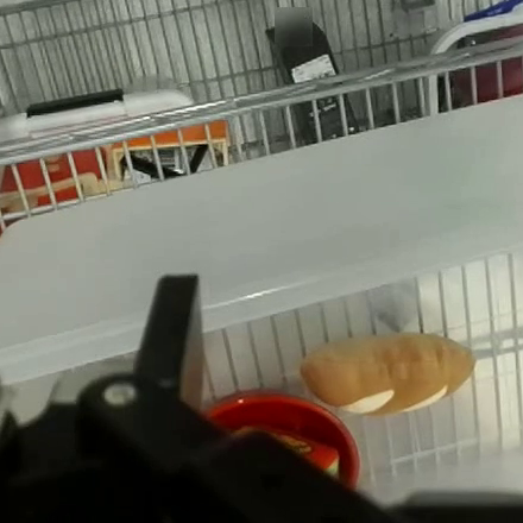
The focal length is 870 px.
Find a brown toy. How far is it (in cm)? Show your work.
Pixel: (386, 371)
Edge pixels: (303, 382), (473, 365)
Apparent span = sqrt((473 - 303)^2 + (382 - 365)^2) = 171 px
Real span ≈ 13.9 cm
Distance from the camera = focal length * real span / apparent span = 870 * 13.9 / 171 = 70.7 cm
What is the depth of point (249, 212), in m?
0.54
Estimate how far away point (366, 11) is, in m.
1.35
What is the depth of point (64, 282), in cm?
48.9
